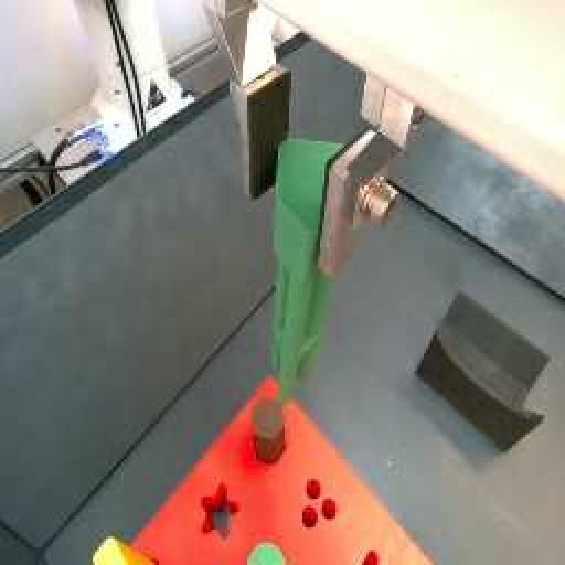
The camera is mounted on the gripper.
[request] what is distance of the spot at x=221, y=246 to the camera
[reply] About 47.0 cm.
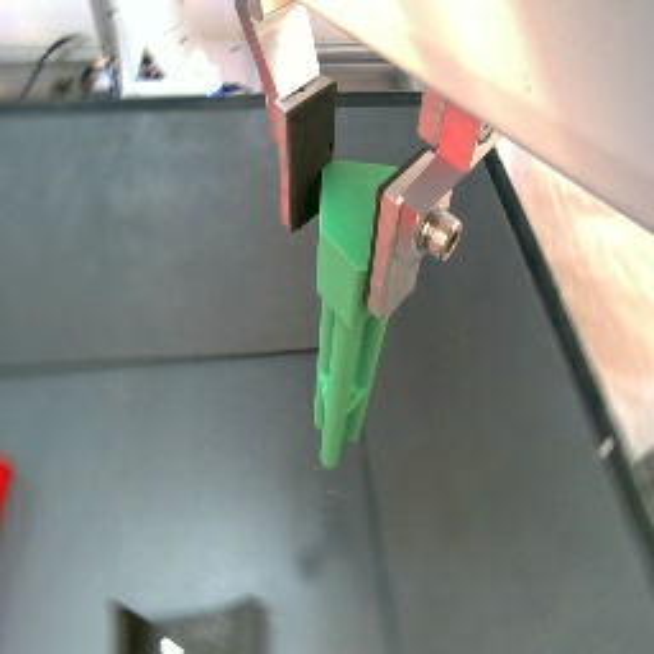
[request] what is distance of the spot at x=601, y=596 to the camera
[reply] About 26.4 cm.
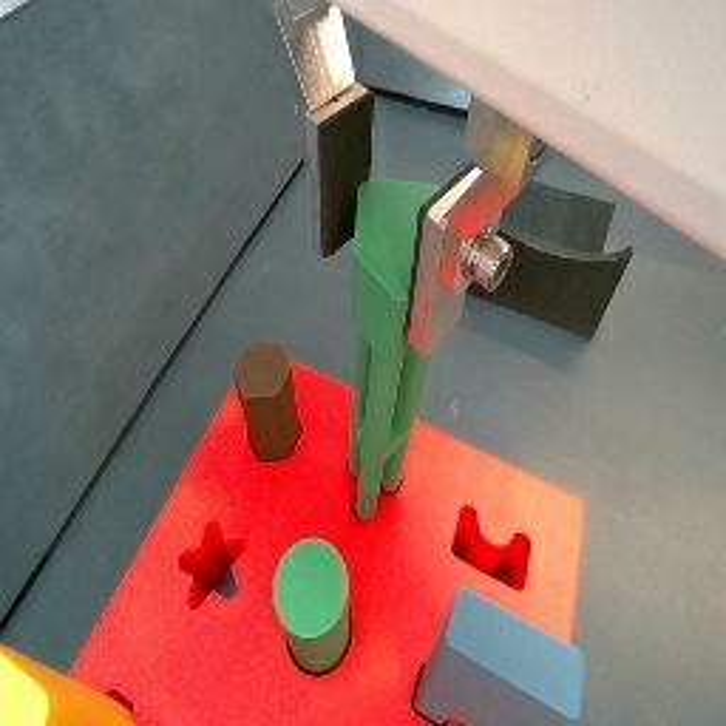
[request] what is distance of the spot at x=608, y=545 to the camera
[reply] About 30.2 cm.
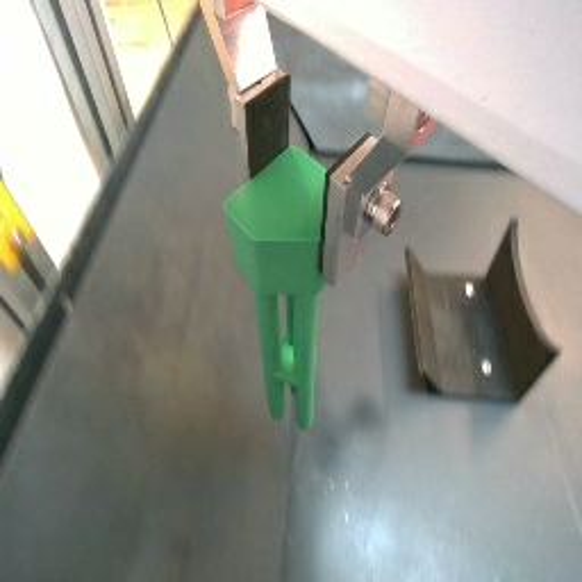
[request] what is distance of the spot at x=212, y=228 to the camera
[reply] About 34.3 cm.
